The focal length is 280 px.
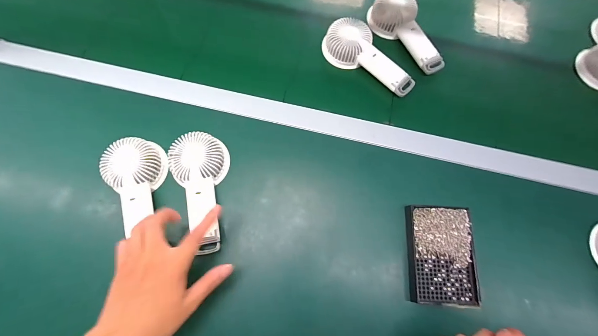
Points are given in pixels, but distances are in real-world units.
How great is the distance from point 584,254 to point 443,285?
0.24 meters

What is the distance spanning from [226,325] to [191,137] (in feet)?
0.92

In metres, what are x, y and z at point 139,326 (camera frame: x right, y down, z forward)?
(-0.163, 0.162, 0.290)

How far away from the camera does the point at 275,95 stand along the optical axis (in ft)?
1.67

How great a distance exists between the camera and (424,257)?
0.41m

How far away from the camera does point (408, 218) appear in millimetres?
430

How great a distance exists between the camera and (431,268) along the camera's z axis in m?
0.41

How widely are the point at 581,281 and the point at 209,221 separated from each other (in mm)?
567

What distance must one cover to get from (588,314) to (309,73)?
1.928 ft

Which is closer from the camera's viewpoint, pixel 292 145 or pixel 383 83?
pixel 383 83

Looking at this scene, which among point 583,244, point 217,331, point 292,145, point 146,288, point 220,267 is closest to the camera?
point 146,288

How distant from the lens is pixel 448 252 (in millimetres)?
412

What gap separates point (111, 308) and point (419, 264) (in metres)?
0.39

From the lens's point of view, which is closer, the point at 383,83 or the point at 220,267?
the point at 220,267

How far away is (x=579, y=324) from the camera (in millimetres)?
436

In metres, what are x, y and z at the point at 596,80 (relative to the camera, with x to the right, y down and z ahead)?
(0.544, -0.160, 0.520)

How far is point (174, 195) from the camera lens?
1.492 feet

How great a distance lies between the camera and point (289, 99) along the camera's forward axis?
0.50 metres

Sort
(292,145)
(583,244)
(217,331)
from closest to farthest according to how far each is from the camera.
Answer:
1. (217,331)
2. (583,244)
3. (292,145)

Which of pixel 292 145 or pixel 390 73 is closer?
pixel 390 73

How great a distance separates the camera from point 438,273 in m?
0.41

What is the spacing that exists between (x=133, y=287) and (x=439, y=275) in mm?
392

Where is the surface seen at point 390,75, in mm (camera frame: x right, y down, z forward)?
(158, -160, 492)
